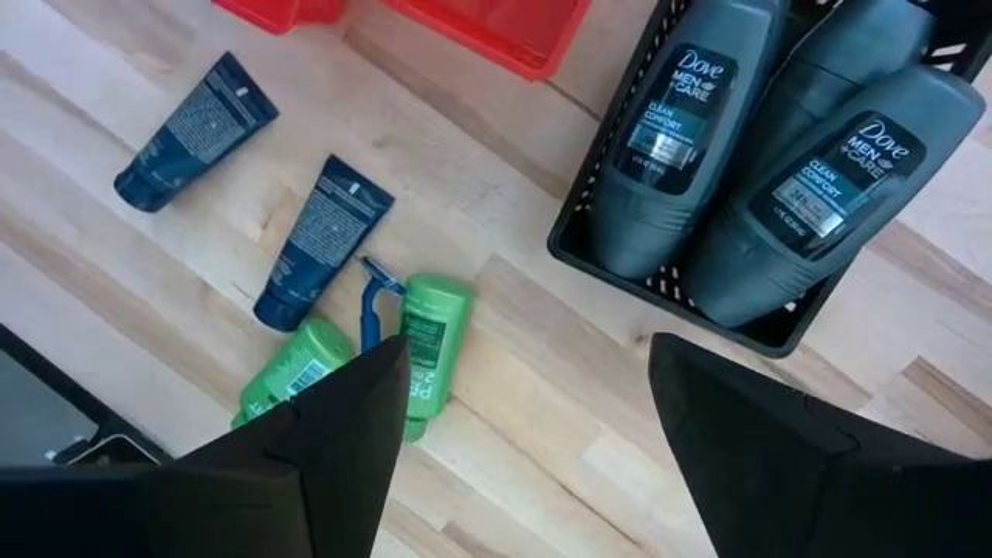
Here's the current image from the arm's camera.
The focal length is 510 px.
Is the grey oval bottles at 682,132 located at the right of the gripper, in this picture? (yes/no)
yes
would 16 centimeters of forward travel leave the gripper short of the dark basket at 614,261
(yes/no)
no
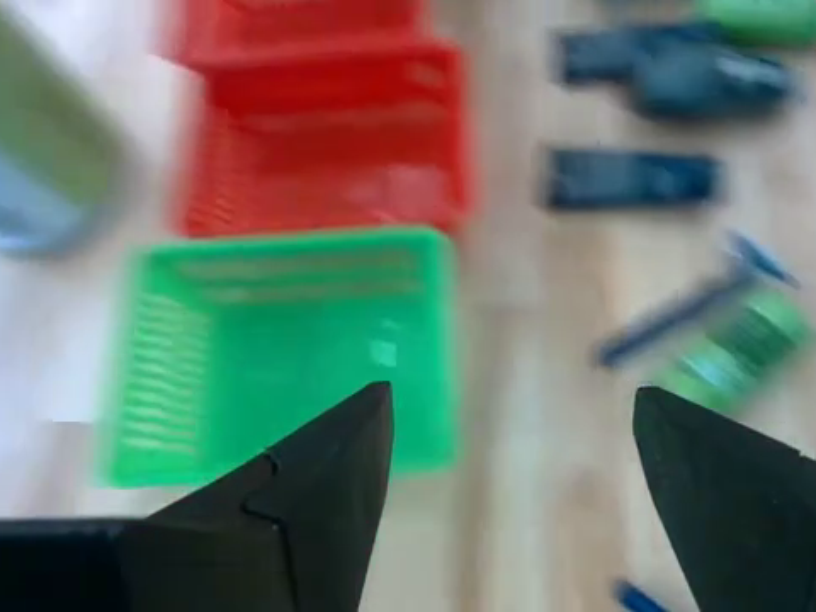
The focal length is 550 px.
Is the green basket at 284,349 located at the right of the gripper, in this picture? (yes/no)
no
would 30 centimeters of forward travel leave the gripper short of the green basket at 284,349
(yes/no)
no
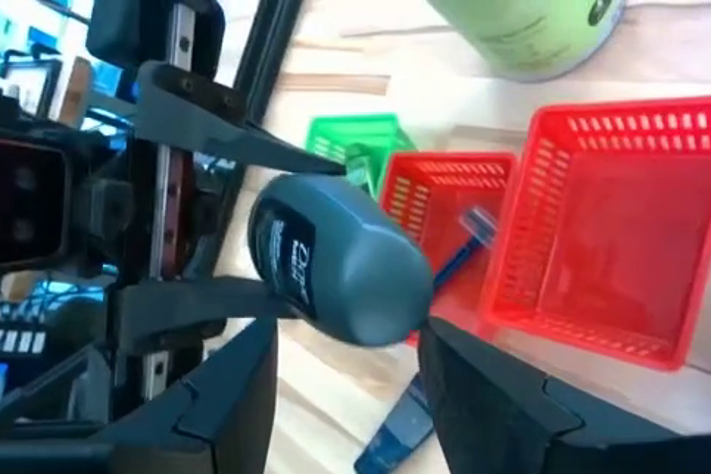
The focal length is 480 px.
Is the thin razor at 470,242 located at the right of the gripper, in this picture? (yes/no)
yes
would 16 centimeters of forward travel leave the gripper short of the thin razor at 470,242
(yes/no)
yes
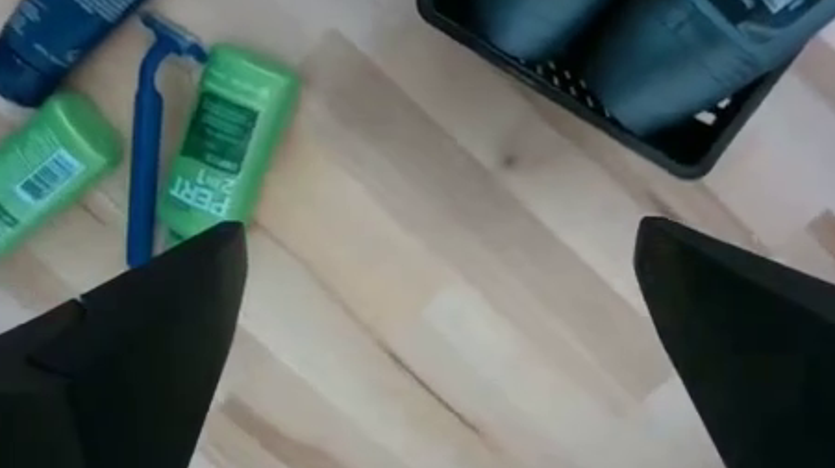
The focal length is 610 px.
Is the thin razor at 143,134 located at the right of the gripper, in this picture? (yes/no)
no
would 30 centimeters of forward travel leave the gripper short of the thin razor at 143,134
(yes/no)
no
